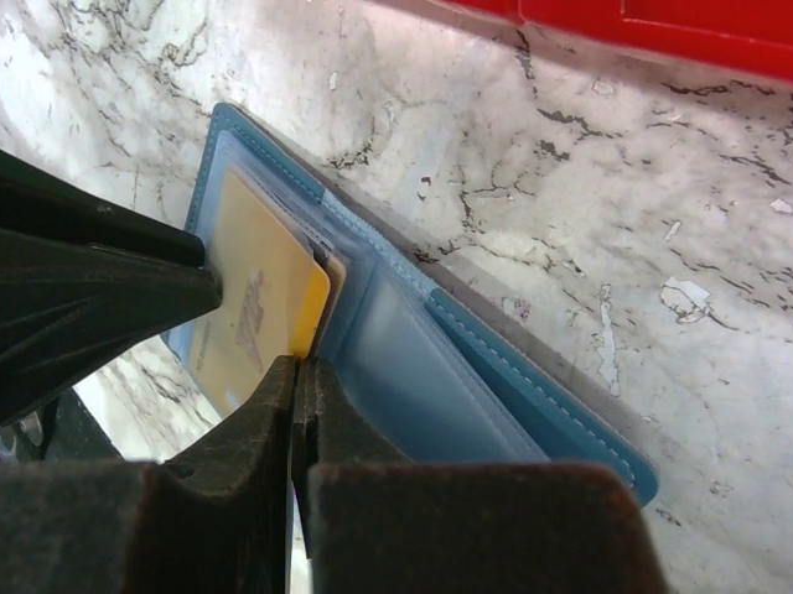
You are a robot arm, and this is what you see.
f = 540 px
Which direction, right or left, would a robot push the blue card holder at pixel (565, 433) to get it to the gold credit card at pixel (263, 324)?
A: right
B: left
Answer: B
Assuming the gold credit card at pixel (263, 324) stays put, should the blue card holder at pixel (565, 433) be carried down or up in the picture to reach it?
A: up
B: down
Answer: A
